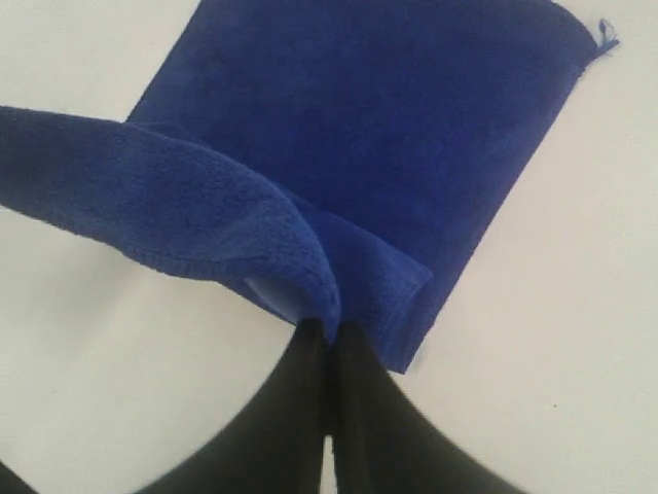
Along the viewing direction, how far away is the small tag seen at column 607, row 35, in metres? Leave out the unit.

0.391

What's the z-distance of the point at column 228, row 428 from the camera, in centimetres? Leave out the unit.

7.4

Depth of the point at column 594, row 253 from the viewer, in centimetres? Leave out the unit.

37.2

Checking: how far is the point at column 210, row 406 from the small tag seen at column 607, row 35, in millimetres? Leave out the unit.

412

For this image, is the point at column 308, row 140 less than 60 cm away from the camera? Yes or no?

yes

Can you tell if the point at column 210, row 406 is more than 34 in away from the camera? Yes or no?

no

